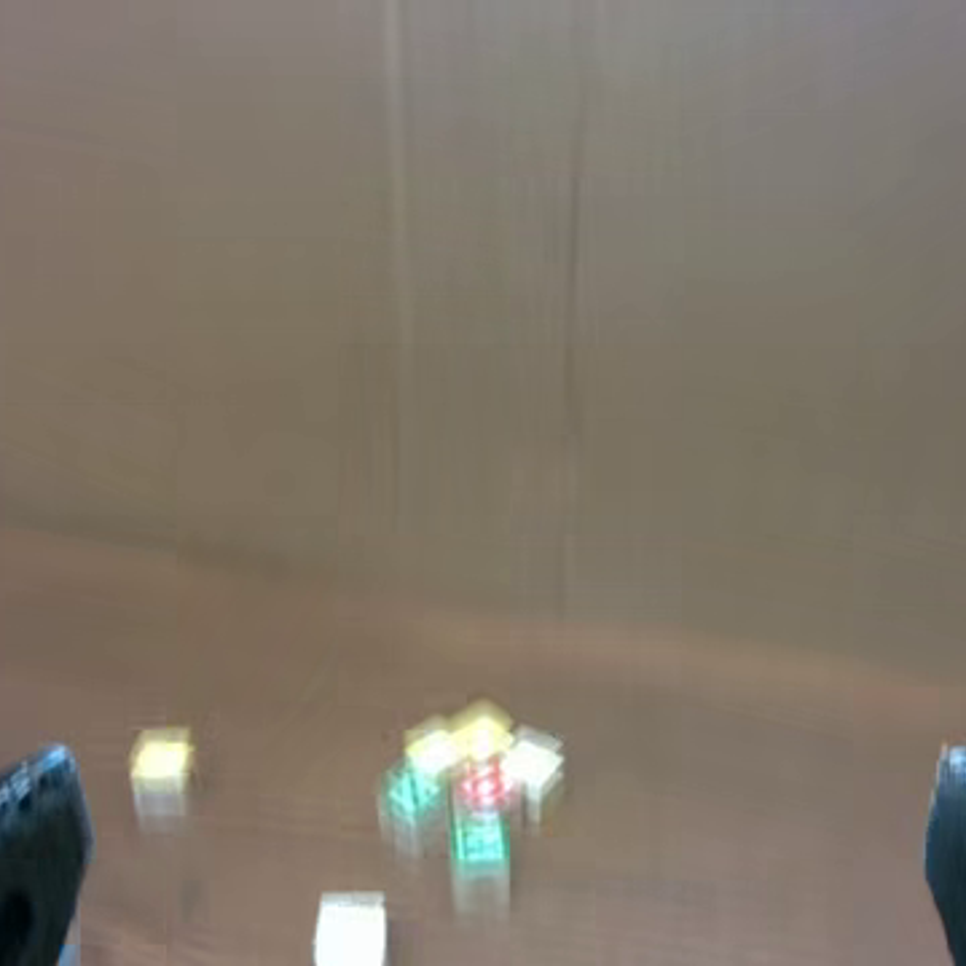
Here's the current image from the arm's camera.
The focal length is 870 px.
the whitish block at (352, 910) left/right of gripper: Left.
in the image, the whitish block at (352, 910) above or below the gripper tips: Below.
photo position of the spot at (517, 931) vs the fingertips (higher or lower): Lower.
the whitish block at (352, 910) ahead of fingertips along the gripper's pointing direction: 0.23 m.
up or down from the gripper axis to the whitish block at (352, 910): Down.
